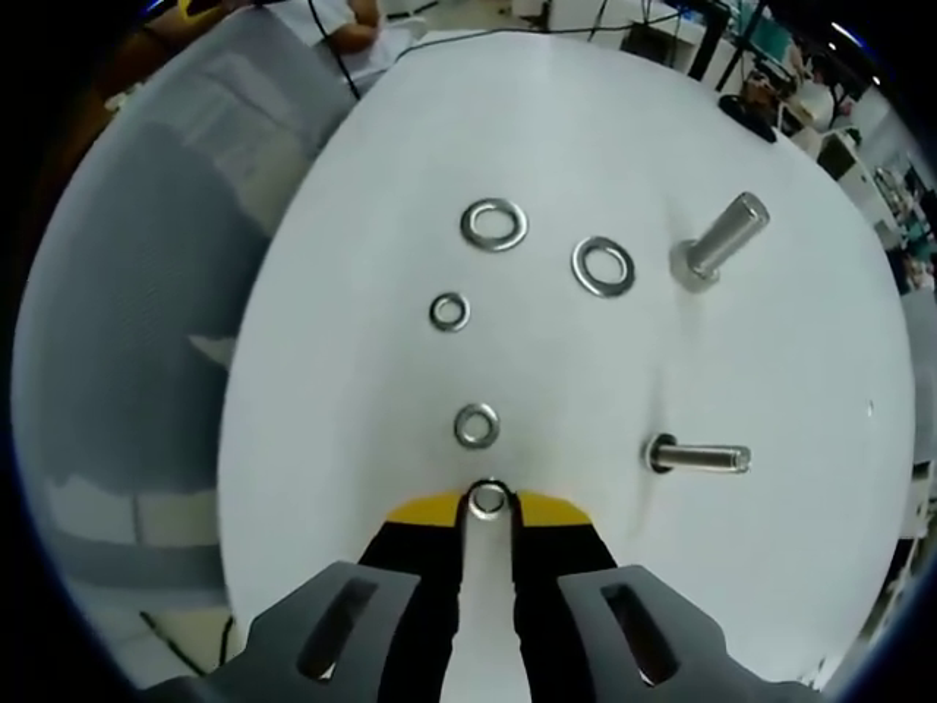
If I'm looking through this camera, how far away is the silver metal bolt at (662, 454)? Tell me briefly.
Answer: Somewhere near 4.5 inches.
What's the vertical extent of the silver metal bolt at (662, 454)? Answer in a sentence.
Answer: It stands 2.3 inches high.
